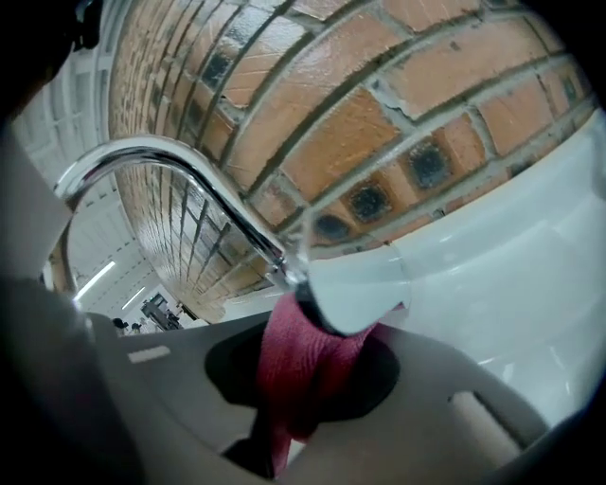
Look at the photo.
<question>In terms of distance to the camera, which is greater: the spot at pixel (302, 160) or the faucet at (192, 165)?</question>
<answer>Looks like the spot at pixel (302, 160).</answer>
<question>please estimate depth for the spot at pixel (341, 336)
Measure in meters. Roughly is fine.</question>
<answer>Looks like 0.07 m.</answer>
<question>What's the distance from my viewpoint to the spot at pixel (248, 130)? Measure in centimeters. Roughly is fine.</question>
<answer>Around 13 cm.</answer>
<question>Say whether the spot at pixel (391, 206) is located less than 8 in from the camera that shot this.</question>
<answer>Yes</answer>
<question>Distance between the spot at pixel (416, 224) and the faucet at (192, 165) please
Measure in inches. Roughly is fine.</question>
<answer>8 in or so.</answer>
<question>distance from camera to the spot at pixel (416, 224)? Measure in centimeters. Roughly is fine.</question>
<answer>I'd estimate 12 cm.</answer>
